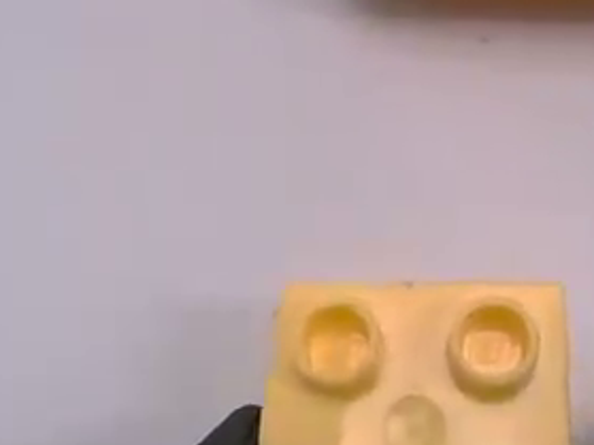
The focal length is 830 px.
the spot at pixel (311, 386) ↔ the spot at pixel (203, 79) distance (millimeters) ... 61
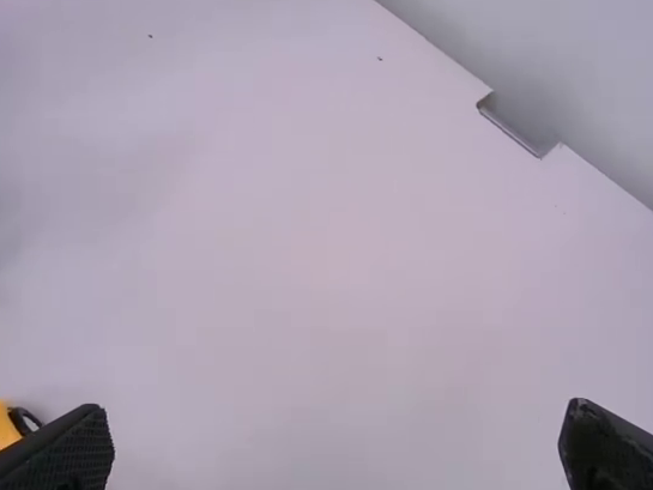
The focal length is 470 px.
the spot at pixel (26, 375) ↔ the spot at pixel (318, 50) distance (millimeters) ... 295
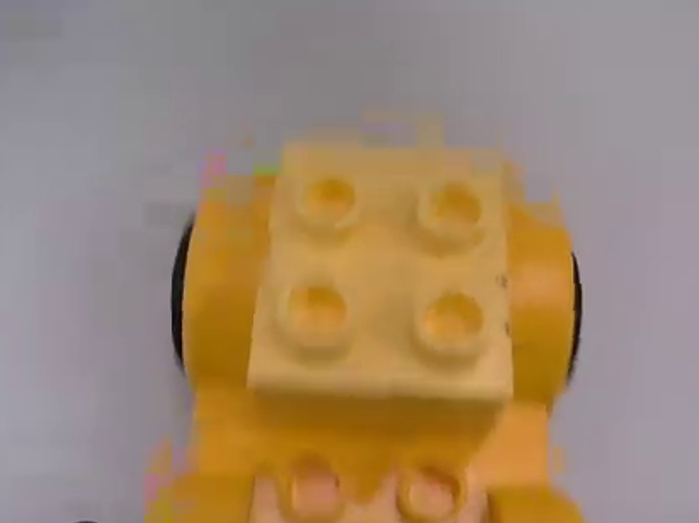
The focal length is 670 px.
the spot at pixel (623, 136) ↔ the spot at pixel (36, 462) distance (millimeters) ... 134
